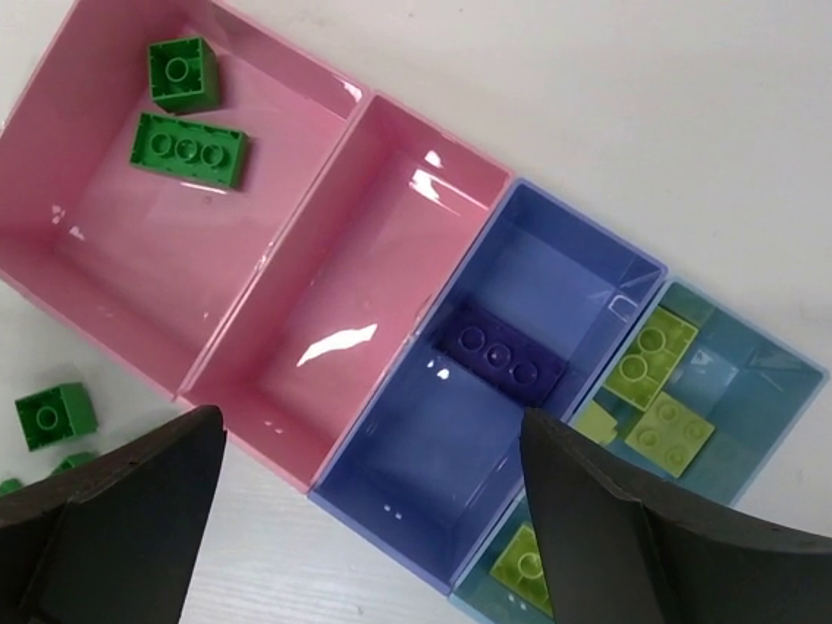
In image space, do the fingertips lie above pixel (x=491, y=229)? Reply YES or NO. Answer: NO
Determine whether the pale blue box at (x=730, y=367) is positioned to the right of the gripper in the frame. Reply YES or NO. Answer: YES
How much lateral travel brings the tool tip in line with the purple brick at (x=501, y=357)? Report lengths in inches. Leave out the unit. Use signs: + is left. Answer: -2.5
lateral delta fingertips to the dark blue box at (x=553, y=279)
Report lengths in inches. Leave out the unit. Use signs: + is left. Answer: -3.6
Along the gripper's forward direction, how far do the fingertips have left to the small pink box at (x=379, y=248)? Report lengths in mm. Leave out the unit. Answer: 169
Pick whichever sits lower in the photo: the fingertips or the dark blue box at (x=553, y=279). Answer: the fingertips
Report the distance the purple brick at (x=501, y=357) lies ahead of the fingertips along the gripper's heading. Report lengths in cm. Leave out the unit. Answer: 11.2
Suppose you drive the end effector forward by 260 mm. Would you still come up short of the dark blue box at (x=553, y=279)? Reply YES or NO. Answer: NO
